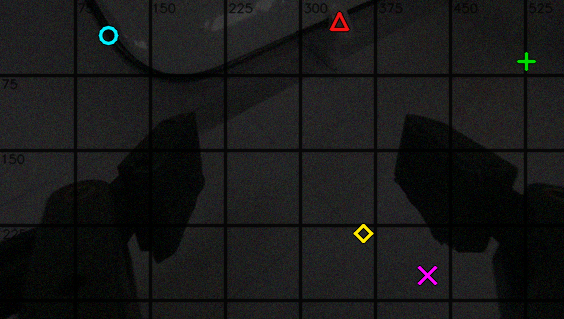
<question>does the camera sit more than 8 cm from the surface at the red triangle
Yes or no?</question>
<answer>yes</answer>
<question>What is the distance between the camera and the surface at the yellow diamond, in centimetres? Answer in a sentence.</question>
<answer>From where the picture was taken, the surface at the yellow diamond is about 14.0 cm away.</answer>
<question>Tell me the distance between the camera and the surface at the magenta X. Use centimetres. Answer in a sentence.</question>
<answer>The estimated depth of the surface at the magenta X from the camera is 13.3 cm.</answer>
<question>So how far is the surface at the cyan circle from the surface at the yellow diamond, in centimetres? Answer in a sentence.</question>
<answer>The 3D distance between the surface at the cyan circle and the surface at the yellow diamond comes to 14.3 cm.</answer>
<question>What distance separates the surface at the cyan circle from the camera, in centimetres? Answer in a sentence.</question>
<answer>The estimated depth of the surface at the cyan circle from the camera is 11.8 cm.</answer>
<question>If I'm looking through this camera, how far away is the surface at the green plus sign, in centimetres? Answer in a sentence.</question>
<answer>The surface at the green plus sign appears at a camera distance of 22.7 cm.</answer>
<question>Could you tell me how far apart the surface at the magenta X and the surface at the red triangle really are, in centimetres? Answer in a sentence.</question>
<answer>The straight-line distance between the surface at the magenta X and the surface at the red triangle is 14.2 cm.</answer>
